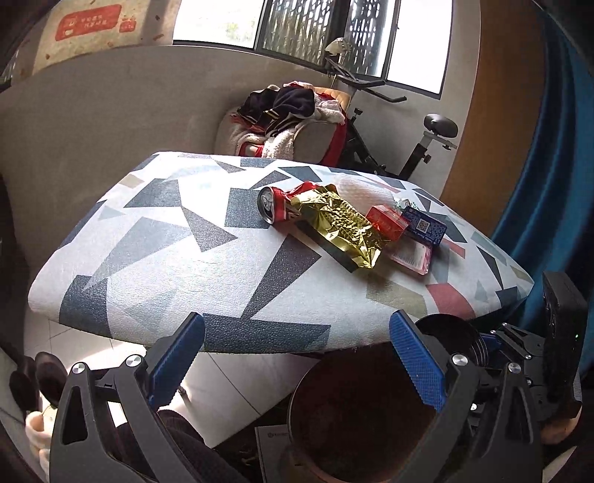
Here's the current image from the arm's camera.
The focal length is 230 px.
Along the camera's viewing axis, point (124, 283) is 19.4 centimeters out.
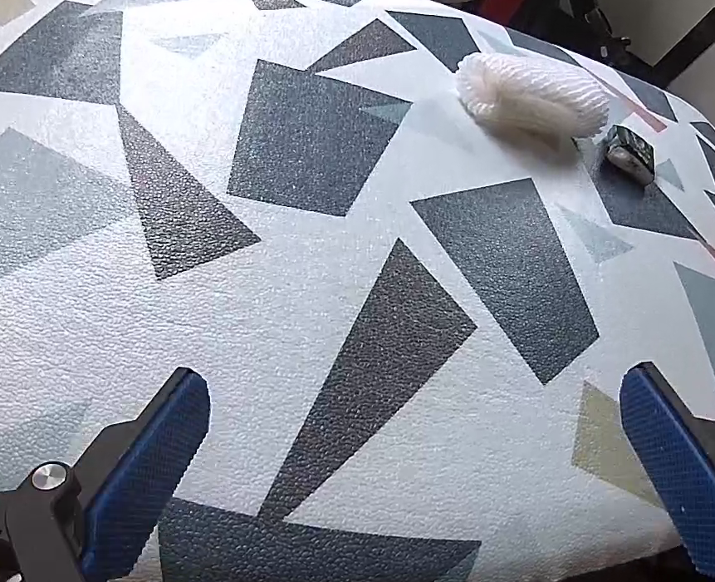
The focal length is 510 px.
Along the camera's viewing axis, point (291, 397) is 19.9 centimeters out.
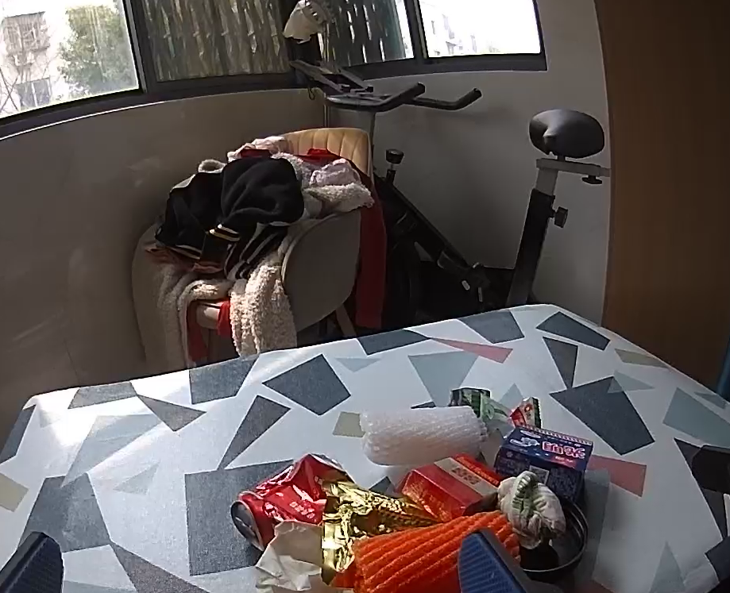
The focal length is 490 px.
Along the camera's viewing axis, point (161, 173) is 134.4 centimeters out.
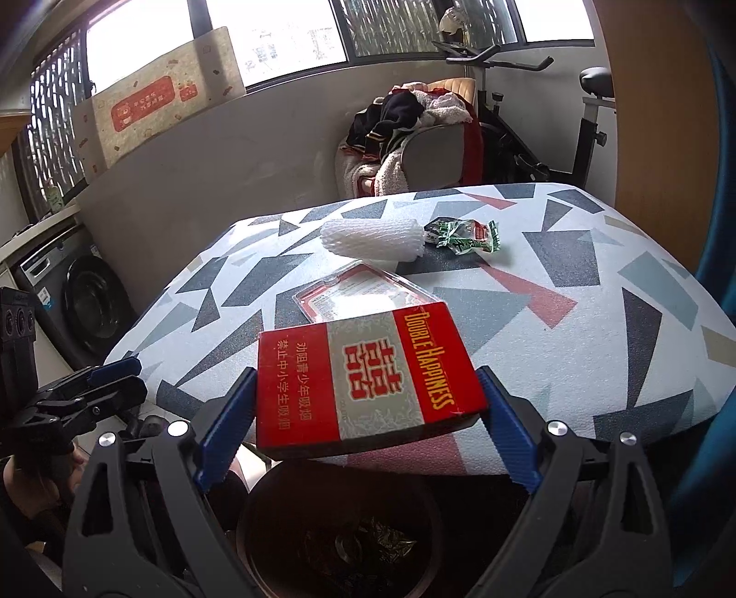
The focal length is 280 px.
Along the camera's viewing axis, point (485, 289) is 28.9 centimeters out.
